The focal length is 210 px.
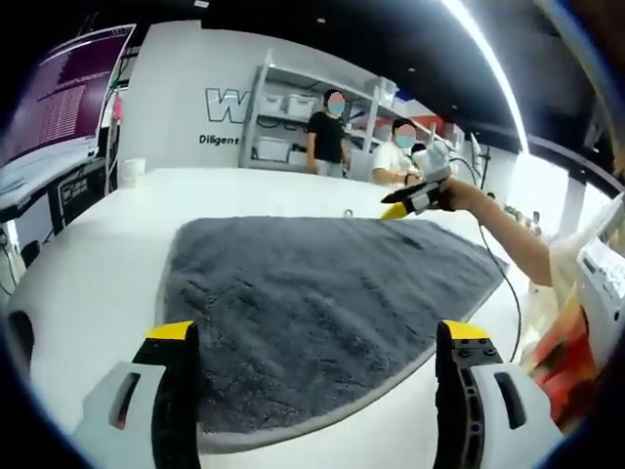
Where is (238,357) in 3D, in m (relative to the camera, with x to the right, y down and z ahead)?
(-0.052, 0.083, 0.114)

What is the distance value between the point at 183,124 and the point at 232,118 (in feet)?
2.197

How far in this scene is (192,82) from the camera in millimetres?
1714

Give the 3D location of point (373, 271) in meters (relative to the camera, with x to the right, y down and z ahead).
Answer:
(0.074, 0.049, 0.261)

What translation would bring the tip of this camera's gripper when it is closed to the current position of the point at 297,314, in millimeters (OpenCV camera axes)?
(-14, 18, 43)

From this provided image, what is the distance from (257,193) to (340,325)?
0.467 m

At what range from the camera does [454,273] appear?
295 mm

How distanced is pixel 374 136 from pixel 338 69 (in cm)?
126.0

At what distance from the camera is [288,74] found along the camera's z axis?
1.888 meters

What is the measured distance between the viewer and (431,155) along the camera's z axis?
35.3 cm

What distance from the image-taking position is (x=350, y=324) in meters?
0.166

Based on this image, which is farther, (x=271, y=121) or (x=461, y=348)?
(x=271, y=121)

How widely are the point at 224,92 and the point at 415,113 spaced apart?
382.4cm

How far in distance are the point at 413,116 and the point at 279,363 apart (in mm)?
4900

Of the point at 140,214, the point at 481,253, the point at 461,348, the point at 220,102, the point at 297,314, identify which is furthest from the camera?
the point at 220,102

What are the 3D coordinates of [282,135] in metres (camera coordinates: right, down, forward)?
(-0.476, -1.374, 2.637)

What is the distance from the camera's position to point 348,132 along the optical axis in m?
2.462

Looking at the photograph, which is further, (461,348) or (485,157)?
(485,157)

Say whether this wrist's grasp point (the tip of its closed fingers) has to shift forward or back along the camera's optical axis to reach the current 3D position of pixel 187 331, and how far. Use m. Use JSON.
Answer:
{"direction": "back", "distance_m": 0.039}

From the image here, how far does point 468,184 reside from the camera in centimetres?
33.3

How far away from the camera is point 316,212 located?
47.5cm

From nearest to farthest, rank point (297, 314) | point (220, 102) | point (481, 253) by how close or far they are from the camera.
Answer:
point (297, 314), point (481, 253), point (220, 102)

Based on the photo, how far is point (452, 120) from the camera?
149.32 inches

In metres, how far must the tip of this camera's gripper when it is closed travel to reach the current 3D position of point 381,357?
0.070

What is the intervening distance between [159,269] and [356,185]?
1.067m

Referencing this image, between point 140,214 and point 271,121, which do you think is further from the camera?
point 271,121

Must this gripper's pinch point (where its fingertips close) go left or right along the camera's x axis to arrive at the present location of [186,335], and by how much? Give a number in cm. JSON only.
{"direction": "left", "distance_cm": 6.5}
